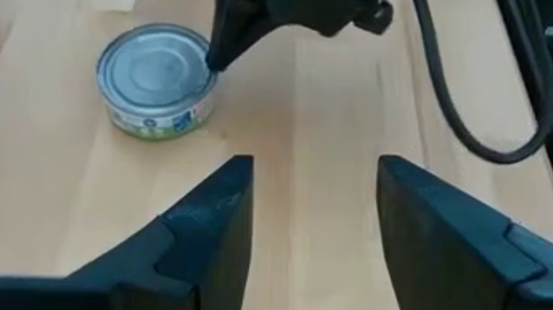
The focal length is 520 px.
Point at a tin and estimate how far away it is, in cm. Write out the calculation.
Location: (155, 76)
Edges: (104, 97), (205, 67)
Size in the image = √((205 − 104)² + (97 − 67)²) = 105 px
Actual size ≈ 7.2 cm
Depth = focal length × actual size ÷ size in the image = 520 × 7.2 ÷ 105 = 35.7 cm
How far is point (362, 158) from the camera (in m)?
0.37
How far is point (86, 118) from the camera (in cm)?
37.4
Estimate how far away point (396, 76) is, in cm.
41.7
